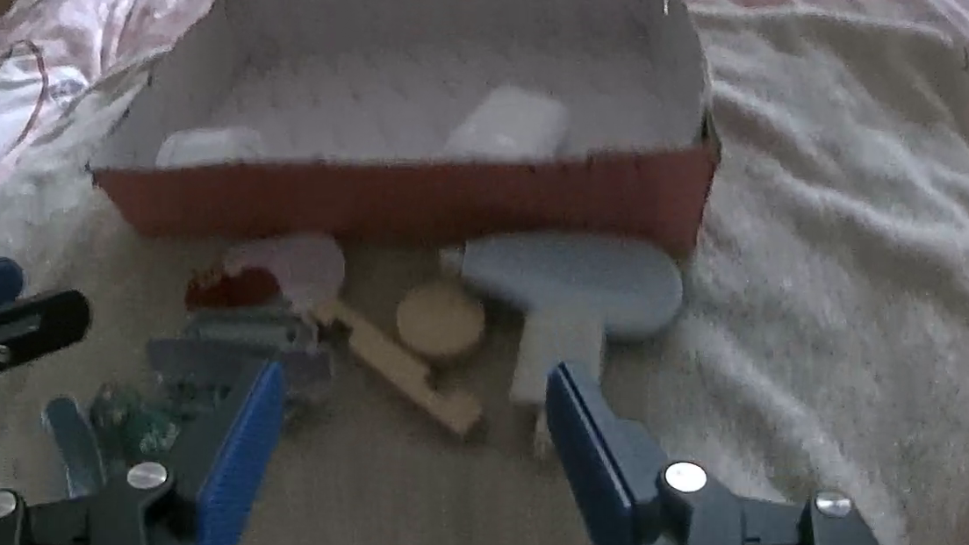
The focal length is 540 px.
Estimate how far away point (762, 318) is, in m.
0.165
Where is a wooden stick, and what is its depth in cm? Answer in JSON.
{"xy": [402, 364], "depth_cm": 17.7}
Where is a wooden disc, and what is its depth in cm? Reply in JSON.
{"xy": [441, 320], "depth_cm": 18.5}
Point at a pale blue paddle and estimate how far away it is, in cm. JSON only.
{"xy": [573, 295], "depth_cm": 17.1}
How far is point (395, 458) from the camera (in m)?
0.165
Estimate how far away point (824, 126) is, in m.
0.211
